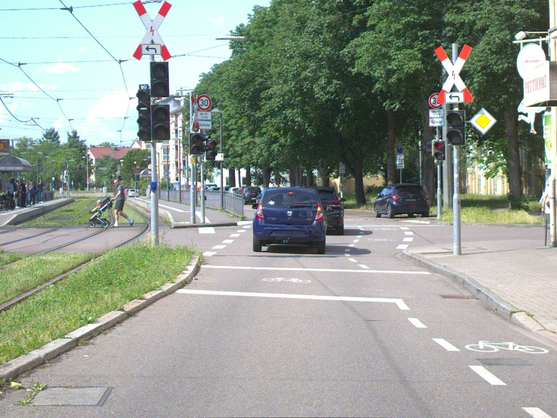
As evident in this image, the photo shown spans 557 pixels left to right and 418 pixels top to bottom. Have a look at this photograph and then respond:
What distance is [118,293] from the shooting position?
594 inches

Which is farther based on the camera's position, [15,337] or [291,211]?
[291,211]

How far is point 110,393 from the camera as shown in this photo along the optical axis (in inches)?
337

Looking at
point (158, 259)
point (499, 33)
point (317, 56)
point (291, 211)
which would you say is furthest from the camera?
point (317, 56)

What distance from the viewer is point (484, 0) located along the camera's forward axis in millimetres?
44171

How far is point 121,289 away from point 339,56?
3936 cm

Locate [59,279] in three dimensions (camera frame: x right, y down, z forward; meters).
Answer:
(-3.44, 1.10, 18.79)

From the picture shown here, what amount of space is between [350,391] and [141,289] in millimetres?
6646

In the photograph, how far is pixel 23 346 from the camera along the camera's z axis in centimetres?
1016

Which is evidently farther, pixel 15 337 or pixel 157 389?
pixel 15 337

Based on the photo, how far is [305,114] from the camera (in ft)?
218

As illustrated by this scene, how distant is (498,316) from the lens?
48.3 ft

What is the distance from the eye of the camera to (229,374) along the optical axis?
31.5 feet

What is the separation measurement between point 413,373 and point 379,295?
7078mm

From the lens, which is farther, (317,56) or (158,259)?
(317,56)

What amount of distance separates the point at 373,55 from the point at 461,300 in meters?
29.9

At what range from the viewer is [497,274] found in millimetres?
20045

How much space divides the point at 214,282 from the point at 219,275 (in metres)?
1.58

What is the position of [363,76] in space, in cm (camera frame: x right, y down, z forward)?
(405, -623, 5640)

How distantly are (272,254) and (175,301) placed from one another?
10748 mm

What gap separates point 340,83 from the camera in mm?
56823

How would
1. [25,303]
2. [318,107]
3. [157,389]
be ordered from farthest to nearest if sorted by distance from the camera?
[318,107], [25,303], [157,389]

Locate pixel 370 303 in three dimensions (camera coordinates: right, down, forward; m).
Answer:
(1.22, 1.24, 15.78)
